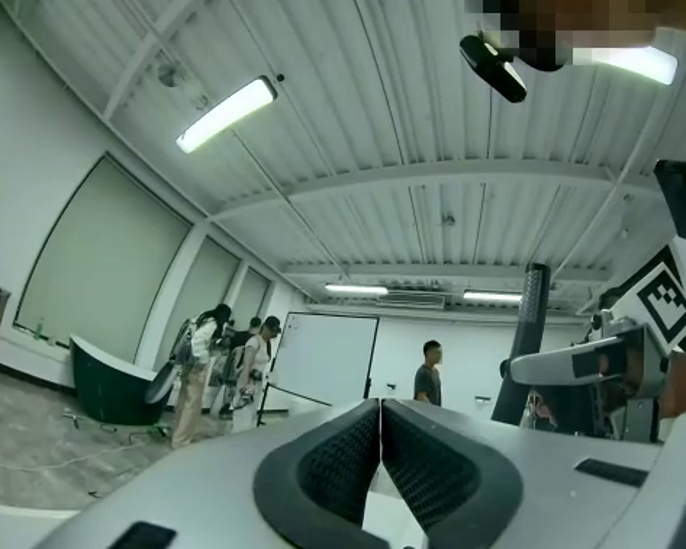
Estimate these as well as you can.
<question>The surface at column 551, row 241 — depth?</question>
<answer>From the viewpoint of this photo, the surface at column 551, row 241 is 2.68 m away.</answer>
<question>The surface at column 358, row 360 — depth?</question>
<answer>From the viewpoint of this photo, the surface at column 358, row 360 is 2.53 m away.</answer>
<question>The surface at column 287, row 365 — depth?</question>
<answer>From the viewpoint of this photo, the surface at column 287, row 365 is 2.94 m away.</answer>
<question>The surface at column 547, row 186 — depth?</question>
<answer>From the viewpoint of this photo, the surface at column 547, row 186 is 2.01 m away.</answer>
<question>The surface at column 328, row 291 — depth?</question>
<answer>From the viewpoint of this photo, the surface at column 328, row 291 is 5.78 m away.</answer>
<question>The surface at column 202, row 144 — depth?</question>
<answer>From the viewpoint of this photo, the surface at column 202, row 144 is 2.77 m away.</answer>
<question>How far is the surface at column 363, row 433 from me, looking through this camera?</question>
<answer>Along the camera's viewing axis, the surface at column 363, row 433 is 0.08 m out.</answer>
